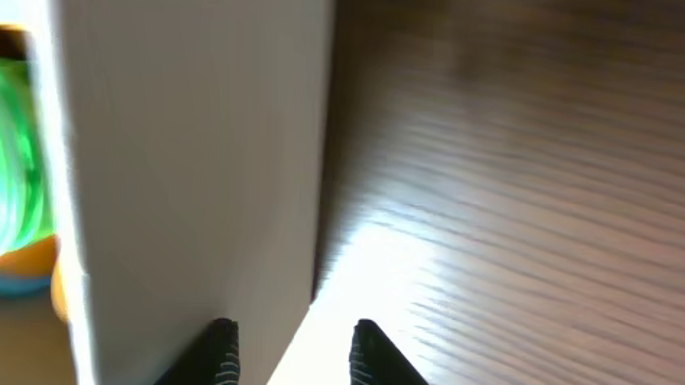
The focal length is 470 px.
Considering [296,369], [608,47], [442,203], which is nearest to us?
[608,47]

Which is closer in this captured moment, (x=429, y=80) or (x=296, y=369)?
(x=429, y=80)

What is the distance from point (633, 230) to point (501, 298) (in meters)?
0.04

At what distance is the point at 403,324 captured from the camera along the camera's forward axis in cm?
16.6

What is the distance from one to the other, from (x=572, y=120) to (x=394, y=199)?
5.3cm

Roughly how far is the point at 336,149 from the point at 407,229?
0.03m

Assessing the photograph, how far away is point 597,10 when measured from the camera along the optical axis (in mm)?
120

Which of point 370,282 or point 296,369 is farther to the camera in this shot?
point 296,369

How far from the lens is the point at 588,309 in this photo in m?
0.15

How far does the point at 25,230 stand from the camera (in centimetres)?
12.0

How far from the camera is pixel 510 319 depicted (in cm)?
15.4

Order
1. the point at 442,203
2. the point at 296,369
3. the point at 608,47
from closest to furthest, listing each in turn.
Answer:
the point at 608,47, the point at 442,203, the point at 296,369

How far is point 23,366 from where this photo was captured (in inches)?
5.07

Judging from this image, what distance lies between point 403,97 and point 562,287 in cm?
7.3

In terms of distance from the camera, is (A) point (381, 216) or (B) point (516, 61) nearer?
(B) point (516, 61)

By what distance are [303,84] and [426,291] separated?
7.9 cm

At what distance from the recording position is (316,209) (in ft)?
0.52

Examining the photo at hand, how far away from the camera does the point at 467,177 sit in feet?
0.47

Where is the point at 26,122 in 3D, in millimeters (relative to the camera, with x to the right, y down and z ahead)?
(-83, -19, 115)

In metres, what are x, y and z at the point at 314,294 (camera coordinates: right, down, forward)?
(-0.010, 0.037, 0.172)

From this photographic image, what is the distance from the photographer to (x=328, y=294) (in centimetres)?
17.0

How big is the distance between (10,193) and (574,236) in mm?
153

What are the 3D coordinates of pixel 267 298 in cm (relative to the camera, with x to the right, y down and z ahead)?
(-2.1, 3.0, 13.0)
